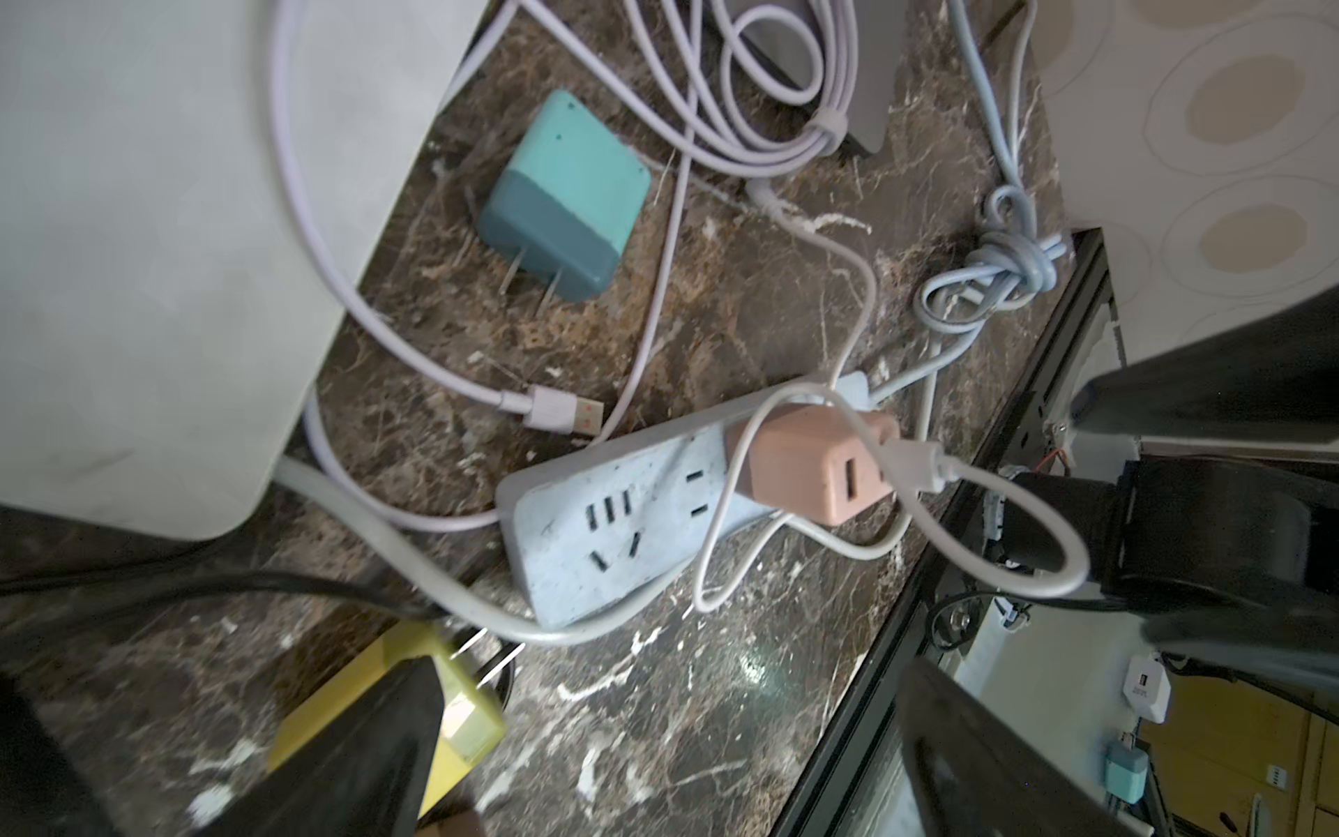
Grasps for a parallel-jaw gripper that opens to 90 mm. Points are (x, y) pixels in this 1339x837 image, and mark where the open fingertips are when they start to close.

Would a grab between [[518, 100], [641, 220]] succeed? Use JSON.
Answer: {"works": true}

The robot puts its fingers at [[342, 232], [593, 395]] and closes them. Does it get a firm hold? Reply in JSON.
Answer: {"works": false, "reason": "misses"}

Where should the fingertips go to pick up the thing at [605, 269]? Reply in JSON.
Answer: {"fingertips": [[462, 152], [627, 277]]}

